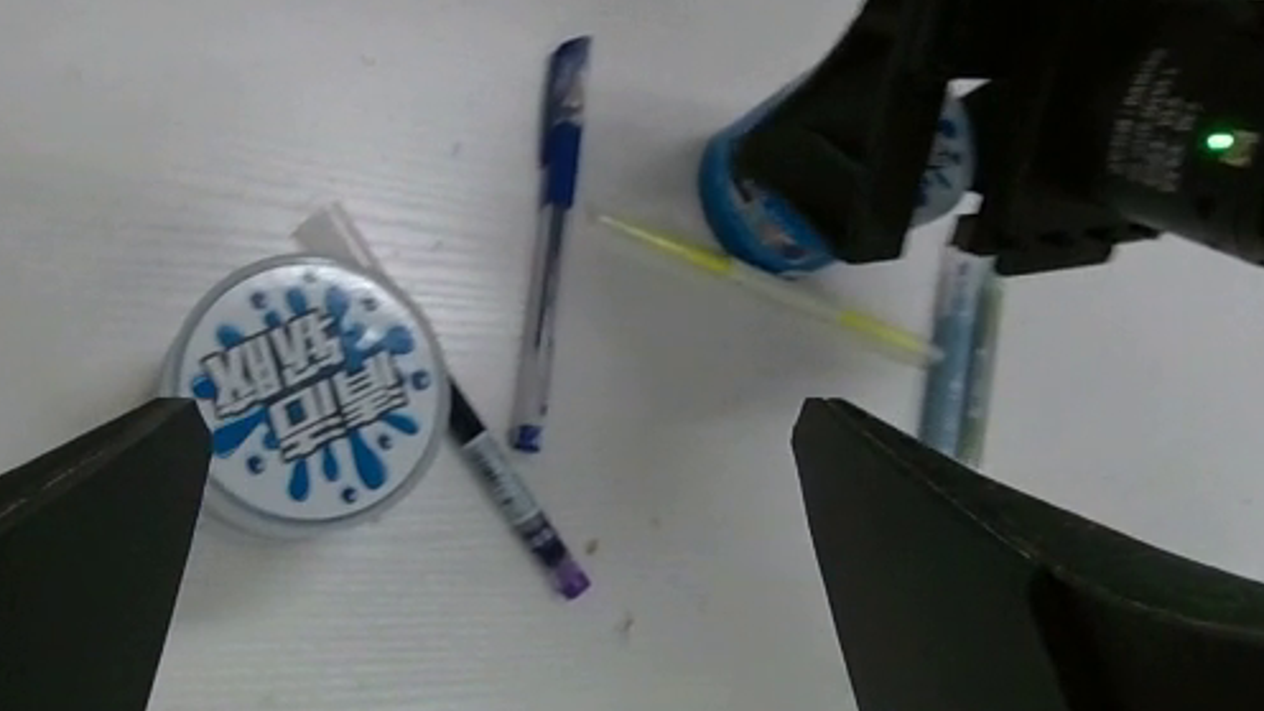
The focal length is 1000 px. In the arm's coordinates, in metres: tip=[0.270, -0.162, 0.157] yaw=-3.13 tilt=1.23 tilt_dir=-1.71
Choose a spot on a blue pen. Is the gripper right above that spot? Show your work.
Blue pen: at (567, 67)
Going straight down, the gripper lands at: (366, 485)
Gap right in the picture ~ 0.078 m
Gap up in the picture ~ 0.156 m
Picture right, in the arm's axes = (cos(yaw), sin(yaw)) = (cos(-3.13), sin(-3.13)) = (-1.000, -0.012)
Picture up, in the arm's axes = (-sin(yaw), cos(yaw)) = (0.012, -1.000)
Move = gap right * picture right + gap up * picture up = 0.078 * (-1.000, -0.012) + 0.156 * (0.012, -1.000) = (-0.076, -0.157) m
New position = tip + move = (0.270, -0.162) + (-0.076, -0.157) = (0.194, -0.319) m
Length of the move = sqrt((-0.076)**2 + (-0.157)**2) = 0.174 m
Lined up (within 0.02 m)? 0.174 >= 0.02, so no
